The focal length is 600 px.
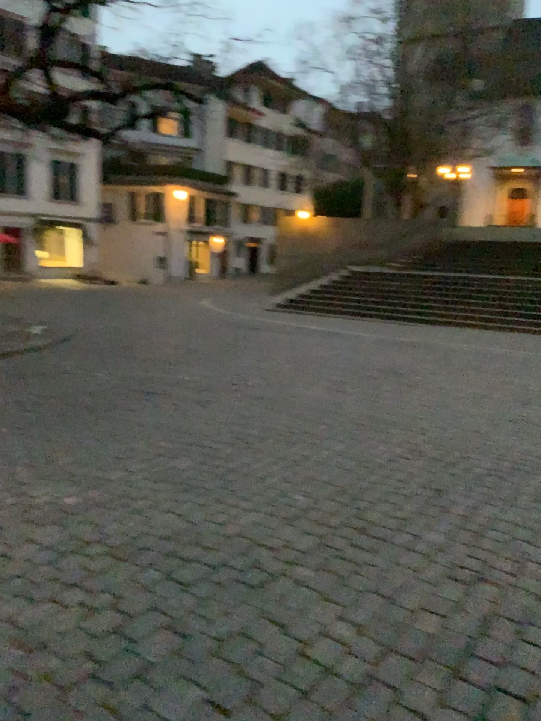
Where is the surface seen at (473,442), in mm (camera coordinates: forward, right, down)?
(4840, 1640, 721)

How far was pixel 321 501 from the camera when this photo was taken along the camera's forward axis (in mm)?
3549

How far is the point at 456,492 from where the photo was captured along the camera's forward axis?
3752mm

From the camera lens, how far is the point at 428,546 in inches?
118

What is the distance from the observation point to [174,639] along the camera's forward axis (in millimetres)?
2170

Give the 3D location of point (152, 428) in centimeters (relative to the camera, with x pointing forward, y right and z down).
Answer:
(493, -96, 62)

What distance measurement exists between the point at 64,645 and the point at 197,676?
1.64ft

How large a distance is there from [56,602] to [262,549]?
3.16 ft

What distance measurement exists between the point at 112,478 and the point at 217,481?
0.65 meters

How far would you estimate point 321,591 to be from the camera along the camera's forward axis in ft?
8.32

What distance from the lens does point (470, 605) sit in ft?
8.11

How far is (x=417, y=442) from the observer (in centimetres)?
480

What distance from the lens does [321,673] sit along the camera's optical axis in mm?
2025

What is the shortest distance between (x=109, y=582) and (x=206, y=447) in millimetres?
2010

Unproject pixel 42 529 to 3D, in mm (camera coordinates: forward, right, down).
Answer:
(3014, -1137, 886)

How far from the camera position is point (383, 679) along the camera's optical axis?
2.01 meters

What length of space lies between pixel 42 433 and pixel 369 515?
2644 millimetres
